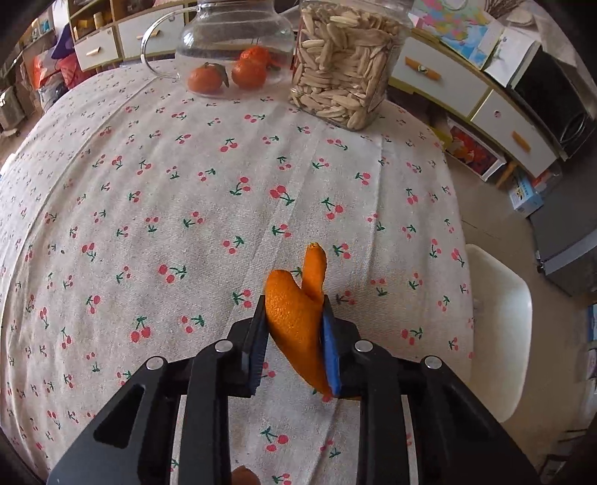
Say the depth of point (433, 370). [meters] About 0.060 m.
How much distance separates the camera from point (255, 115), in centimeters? About 18.8 cm.
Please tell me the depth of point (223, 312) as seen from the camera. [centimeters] About 12.1 cm.
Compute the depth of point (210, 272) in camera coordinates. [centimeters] About 12.9 cm.
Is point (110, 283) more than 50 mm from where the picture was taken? Yes.
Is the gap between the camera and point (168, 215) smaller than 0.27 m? Yes.
